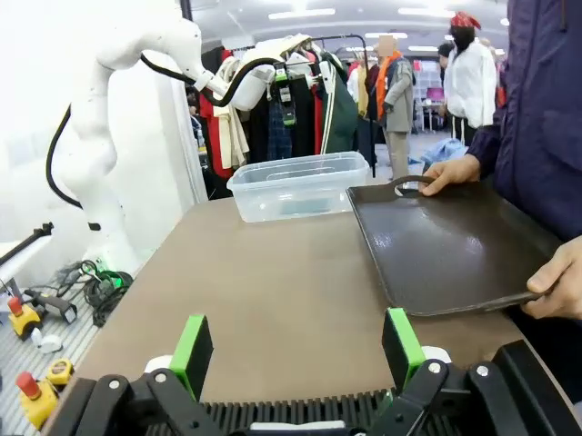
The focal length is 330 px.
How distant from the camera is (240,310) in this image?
1.530 feet

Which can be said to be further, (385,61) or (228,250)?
(385,61)

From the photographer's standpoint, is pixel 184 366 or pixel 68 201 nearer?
pixel 184 366

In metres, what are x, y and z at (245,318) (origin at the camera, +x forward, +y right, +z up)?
(0.448, -0.066, -0.133)

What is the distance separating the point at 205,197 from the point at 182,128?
22.37 inches

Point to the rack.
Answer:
(366, 67)

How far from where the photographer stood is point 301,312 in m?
0.444

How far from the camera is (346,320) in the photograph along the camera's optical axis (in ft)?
1.359

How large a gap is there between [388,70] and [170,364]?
3460mm

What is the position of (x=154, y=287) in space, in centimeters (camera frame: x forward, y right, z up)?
(55.6, -25.1, -11.5)

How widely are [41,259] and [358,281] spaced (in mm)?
2624

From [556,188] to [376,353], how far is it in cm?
33.1

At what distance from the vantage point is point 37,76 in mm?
1592

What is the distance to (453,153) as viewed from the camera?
175.9cm

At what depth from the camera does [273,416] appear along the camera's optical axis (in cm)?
27.1

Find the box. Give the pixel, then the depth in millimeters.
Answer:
(296,186), 699 millimeters

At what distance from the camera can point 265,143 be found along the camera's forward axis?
6.366 ft

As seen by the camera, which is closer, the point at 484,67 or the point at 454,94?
the point at 484,67

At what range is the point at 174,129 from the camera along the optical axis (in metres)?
1.917
